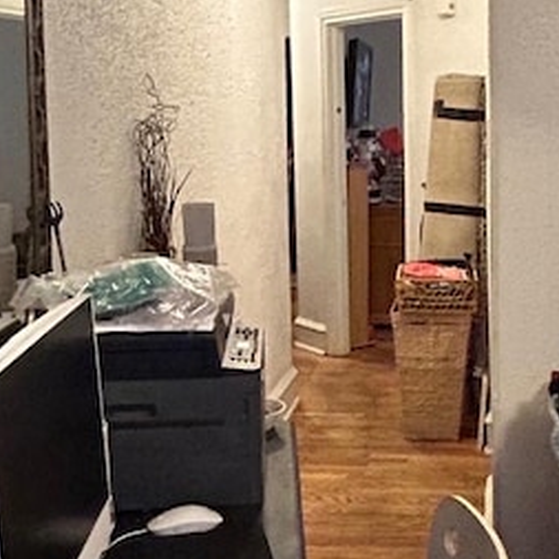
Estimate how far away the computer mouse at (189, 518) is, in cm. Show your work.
Opposite edges: (145, 527), (223, 518)
Physical size ~ 12.4 cm
Apparent size = sqrt((223 - 145)**2 + (527 - 518)**2) = 79 px
Focal length ~ 1000 px
Distance = focal length * physical size / apparent size = 1000 * 12.4 / 79 = 157.0 cm
